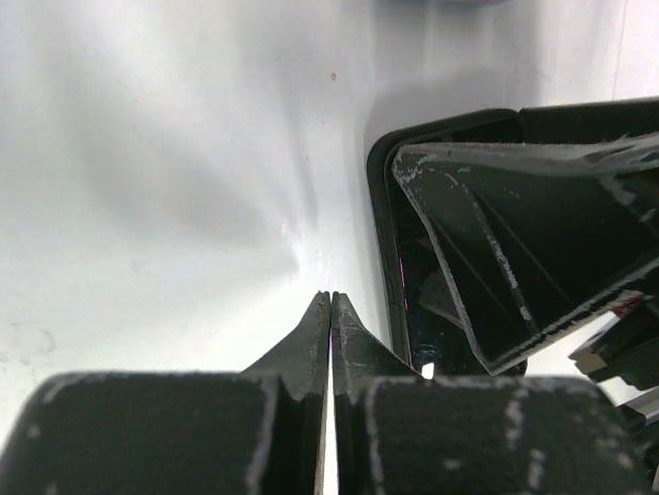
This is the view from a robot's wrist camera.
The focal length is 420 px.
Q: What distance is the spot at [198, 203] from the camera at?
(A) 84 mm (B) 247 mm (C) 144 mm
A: C
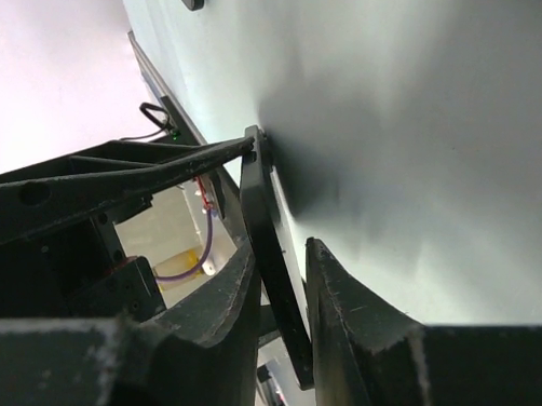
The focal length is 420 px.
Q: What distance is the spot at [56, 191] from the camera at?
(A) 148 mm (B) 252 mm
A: A
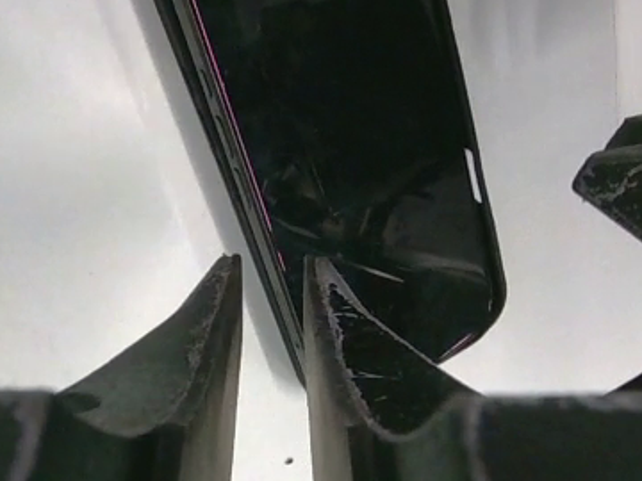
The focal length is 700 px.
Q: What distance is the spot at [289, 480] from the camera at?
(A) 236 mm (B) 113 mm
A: A
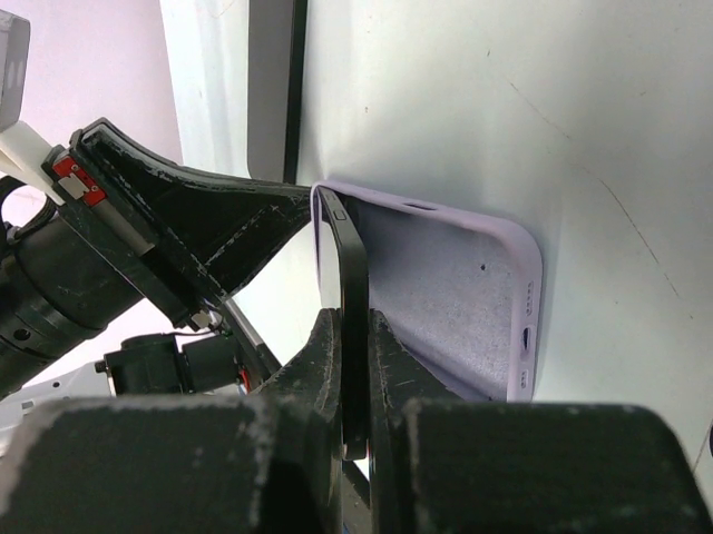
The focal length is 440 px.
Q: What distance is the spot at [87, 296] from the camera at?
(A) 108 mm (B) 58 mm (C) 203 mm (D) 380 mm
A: C
